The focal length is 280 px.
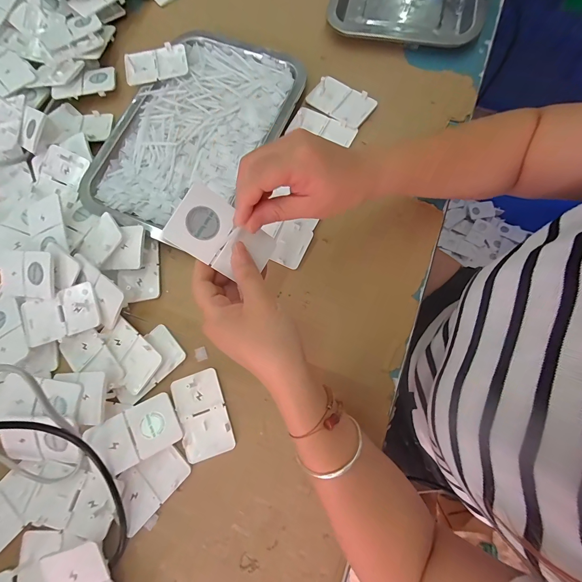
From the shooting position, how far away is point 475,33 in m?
0.373

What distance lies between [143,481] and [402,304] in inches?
13.24

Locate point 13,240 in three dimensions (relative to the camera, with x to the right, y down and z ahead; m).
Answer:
(-0.343, -0.062, 0.348)

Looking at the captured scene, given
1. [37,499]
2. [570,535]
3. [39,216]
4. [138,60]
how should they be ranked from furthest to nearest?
[138,60]
[39,216]
[37,499]
[570,535]

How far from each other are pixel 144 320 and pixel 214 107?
29.8 cm

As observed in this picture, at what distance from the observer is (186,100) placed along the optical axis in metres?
0.394

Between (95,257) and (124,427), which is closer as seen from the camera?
(124,427)

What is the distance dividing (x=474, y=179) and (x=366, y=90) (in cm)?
20.4

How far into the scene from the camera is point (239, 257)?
233 millimetres

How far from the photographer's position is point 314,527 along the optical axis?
0.278 metres

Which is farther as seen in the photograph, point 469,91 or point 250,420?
point 469,91

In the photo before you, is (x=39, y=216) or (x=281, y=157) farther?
(x=39, y=216)

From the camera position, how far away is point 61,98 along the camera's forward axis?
1.314 ft

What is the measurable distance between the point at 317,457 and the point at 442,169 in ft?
0.937

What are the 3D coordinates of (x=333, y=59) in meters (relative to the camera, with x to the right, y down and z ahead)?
(0.060, -0.328, 0.399)

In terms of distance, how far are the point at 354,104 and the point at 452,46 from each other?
0.502 feet

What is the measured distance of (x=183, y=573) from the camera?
0.893 ft

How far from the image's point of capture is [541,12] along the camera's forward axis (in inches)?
37.53

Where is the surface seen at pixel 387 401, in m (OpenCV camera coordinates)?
(0.101, 0.116, 0.297)

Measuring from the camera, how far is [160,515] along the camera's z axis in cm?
28.6

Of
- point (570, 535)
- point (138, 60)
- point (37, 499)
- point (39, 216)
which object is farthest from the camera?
point (138, 60)

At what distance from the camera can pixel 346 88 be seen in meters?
0.389

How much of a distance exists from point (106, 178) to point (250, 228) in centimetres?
27.5
